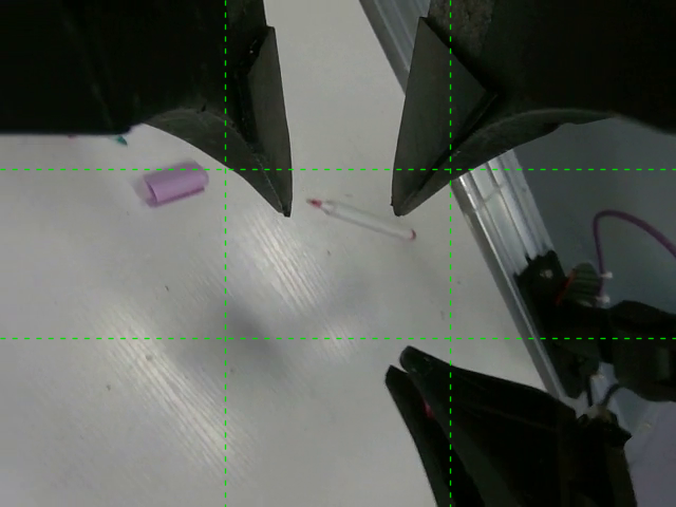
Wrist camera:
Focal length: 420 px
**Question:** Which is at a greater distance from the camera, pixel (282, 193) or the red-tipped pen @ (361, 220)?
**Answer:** the red-tipped pen @ (361, 220)

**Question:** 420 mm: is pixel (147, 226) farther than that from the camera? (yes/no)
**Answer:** no

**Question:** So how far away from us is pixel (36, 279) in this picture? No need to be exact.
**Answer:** 265 mm

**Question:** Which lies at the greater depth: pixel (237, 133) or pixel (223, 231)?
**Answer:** pixel (223, 231)

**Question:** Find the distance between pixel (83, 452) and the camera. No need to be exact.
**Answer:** 282 mm

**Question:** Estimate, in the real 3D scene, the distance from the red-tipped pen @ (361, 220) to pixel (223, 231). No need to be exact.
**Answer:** 128 mm

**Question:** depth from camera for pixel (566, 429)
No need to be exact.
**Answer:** 189 mm

